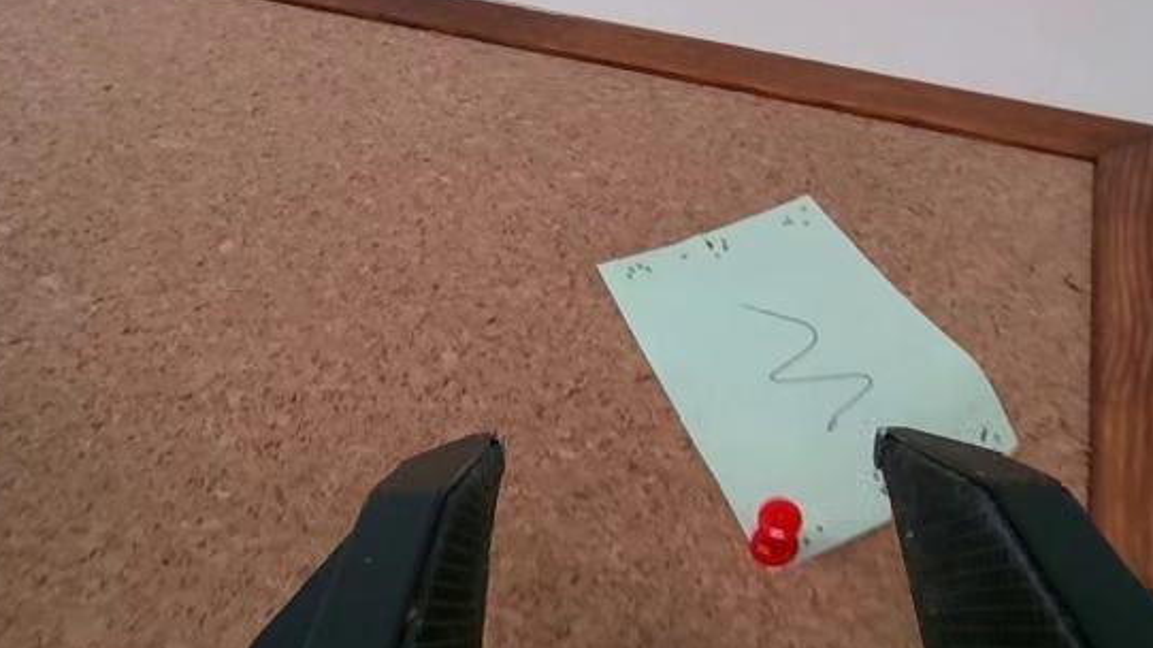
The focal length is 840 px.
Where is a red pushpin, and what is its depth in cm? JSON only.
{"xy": [781, 521], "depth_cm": 13.3}
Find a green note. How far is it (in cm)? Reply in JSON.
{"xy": [785, 350], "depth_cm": 16.5}
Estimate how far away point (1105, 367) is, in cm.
15.9
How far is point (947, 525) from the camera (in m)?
0.088
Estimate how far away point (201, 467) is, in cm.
14.8
